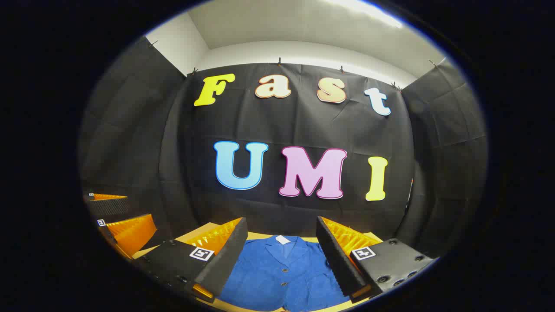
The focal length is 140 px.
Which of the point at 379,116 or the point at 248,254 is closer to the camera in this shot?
the point at 248,254

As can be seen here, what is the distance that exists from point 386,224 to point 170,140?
1.690m

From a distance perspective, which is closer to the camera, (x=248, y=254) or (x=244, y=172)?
(x=248, y=254)

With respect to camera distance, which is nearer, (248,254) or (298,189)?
(248,254)

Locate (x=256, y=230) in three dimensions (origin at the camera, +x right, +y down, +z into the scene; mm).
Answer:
(-144, 519, 776)

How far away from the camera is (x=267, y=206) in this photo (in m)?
0.774

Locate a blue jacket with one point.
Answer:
(282, 273)

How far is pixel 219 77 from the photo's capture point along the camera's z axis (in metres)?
0.879

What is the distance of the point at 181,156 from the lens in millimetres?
810

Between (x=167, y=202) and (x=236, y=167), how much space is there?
60.5 centimetres

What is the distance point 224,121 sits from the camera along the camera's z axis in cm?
83.7

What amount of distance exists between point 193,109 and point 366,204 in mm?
1441

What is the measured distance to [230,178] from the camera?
0.795 metres

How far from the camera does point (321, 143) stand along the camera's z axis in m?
0.794

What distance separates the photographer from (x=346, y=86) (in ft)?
2.840

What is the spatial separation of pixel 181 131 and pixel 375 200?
4.743 ft

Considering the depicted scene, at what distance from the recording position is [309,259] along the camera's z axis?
0.474m

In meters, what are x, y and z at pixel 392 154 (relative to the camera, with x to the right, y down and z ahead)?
(0.814, -0.044, 0.742)
